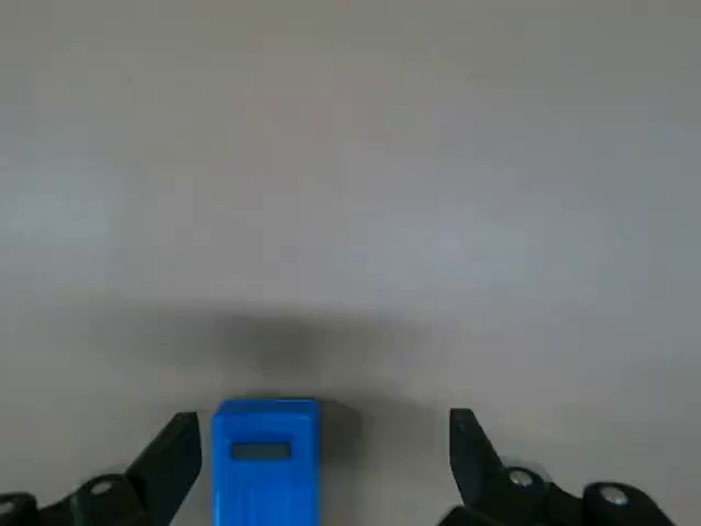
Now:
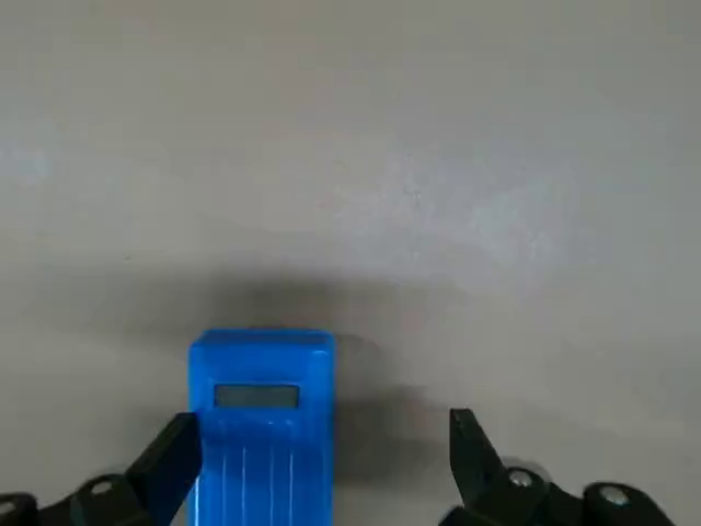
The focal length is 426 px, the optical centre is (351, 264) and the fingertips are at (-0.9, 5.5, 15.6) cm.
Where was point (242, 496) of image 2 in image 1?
[251, 522]
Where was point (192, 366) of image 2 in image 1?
[214, 430]
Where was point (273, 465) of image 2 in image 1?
[272, 500]
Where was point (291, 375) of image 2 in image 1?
[284, 433]
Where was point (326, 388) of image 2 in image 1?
[310, 443]
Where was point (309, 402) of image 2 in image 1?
[298, 454]
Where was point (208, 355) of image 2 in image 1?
[226, 422]
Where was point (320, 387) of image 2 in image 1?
[306, 443]
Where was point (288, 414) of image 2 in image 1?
[283, 463]
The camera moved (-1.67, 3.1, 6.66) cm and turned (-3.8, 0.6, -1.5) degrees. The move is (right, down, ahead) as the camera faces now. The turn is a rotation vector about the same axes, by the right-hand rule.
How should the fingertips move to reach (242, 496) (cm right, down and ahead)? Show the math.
Same point in image 1: (251, 522)
Lens distortion: small, but there's too little parallax to triangulate reliably
Depth ≈ 15.1 cm
Right of the camera = (x - centre x) × depth / focal length = (242 - 351) × 15.1 / 426 = -3.9 cm
Down from the camera = (y - centre y) × depth / focal length = (496 - 264) × 15.1 / 426 = 8.2 cm
Offset = (right, down, depth) - fingertips = (-3.9, 8.2, 15.1) - (-0.9, 5.5, 15.6) = (-3.0, 2.7, -0.5) cm
Would closing now pinch that exact spot? no
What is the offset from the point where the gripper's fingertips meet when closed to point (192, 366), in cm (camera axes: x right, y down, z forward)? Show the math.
Same point in image 1: (214, 430)
Lens distortion: small
Corrected for the turn = (214, 430) rotated by (3.8, -0.6, 1.5) degrees = (208, 395)
Parallax in y = 395 - 366 = 29 px
Pixels from centre = 395 - 264 = 131 px
Depth = (focal length × move down - pixels from centre × move ahead) / parallax = (426 × 3.1 - 131 × 6.66) / 29 = (1320.6 - 872.46) / 29 = 448.14 / 29 = 15.5 cm
Right of the camera = (x - centre x) × depth / focal length = (192 - 351) × 15.5 / 426 = -5.8 cm
Down from the camera = (y - centre y) × depth / focal length = (366 - 264) × 15.5 / 426 = 3.7 cm
Offset = (right, down, depth) - fingertips = (-5.8, 3.7, 15.5) - (-0.9, 5.5, 15.6) = (-4.9, -1.8, -0.1) cm
Would closing now pinch that exact spot? no
